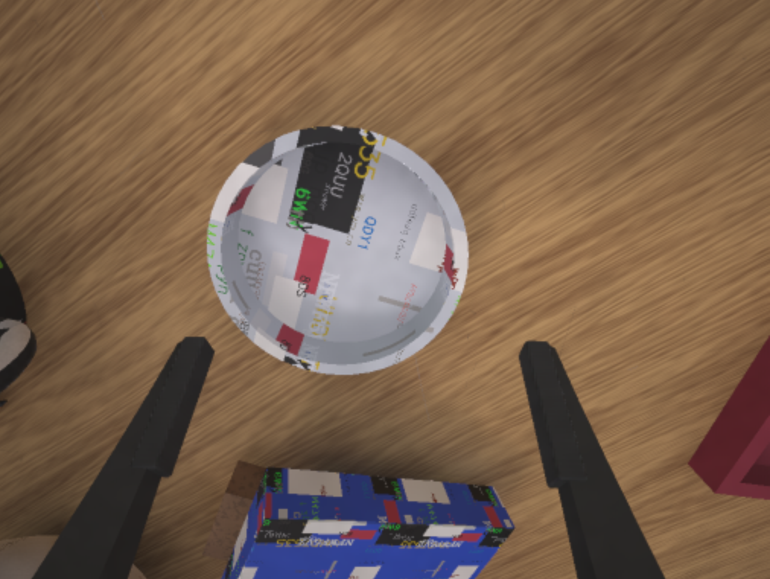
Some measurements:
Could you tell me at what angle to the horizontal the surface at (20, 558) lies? ~67 deg
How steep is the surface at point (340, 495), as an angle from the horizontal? ~90 deg
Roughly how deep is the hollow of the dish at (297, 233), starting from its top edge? ~0.6 in
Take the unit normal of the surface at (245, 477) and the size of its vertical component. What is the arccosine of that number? ~90 deg
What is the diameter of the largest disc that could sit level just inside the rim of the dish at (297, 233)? ~3.0 in
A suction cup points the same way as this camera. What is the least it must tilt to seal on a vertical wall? ~67 deg
